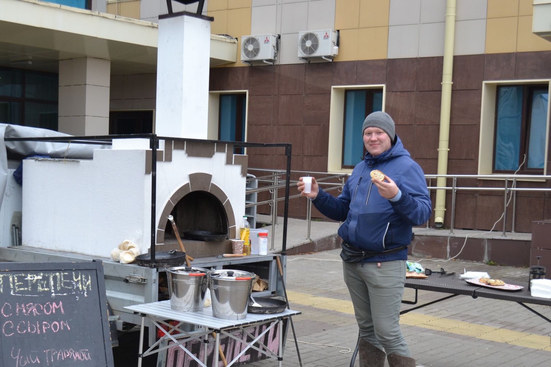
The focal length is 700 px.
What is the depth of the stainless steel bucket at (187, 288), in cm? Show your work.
Endpoints: (184, 266), (184, 311)
Actual span: about 30.9 cm
Span in pixels = 311 - 266 = 45 px
Distance from the camera = focal length * actual span / span in pixels = 700 * 30.9 / 45 = 480.7 cm
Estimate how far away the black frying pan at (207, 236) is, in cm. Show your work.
Endpoints: (183, 234), (227, 237)
Actual span: about 38.2 cm
Span in pixels = sqrt((227 - 183)^2 + (237 - 234)^2) = 44 px
Distance from the camera = focal length * actual span / span in pixels = 700 * 38.2 / 44 = 607.7 cm
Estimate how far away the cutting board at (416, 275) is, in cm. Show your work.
Endpoints: (405, 274), (427, 275)
Actual span: about 19.2 cm
Span in pixels = sqrt((427 - 405)^2 + (275 - 274)^2) = 22 px
Distance from the camera = focal length * actual span / span in pixels = 700 * 19.2 / 22 = 610.9 cm
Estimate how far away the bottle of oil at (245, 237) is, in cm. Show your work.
Endpoints: (244, 216), (246, 255)
Actual span: about 35.0 cm
Span in pixels = sqrt((246 - 244)^2 + (255 - 216)^2) = 39 px
Distance from the camera = focal length * actual span / span in pixels = 700 * 35.0 / 39 = 628.2 cm
